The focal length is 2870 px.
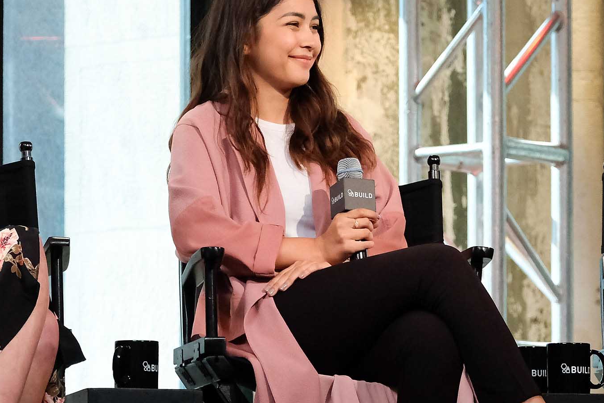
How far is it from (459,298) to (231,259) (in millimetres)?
589

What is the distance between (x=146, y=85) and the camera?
787cm

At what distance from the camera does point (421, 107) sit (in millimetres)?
7545

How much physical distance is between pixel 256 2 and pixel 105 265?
7.61ft

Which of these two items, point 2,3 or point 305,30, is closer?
point 305,30

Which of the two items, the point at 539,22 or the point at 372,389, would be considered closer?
the point at 372,389

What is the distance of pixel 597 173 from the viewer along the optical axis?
8.17 meters

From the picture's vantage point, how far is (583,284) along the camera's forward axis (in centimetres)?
803

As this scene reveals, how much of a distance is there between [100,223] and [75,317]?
270mm

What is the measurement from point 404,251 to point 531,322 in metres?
3.49

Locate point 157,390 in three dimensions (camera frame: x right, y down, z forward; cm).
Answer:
(-24, 31, 465)

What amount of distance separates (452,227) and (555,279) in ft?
2.59

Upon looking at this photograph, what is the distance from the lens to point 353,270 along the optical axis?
15.8 ft

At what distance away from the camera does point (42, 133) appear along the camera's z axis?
24.9ft

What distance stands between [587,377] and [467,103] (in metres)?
2.82

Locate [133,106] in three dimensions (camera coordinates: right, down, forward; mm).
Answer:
(-459, -259, 7842)

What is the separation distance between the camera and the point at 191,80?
6120 millimetres

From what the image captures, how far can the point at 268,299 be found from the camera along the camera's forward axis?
4.86m

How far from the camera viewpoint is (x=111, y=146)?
306 inches

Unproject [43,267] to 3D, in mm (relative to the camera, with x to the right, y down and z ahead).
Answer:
(-438, 112, 4870)

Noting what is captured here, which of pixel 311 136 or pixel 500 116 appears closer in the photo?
pixel 311 136
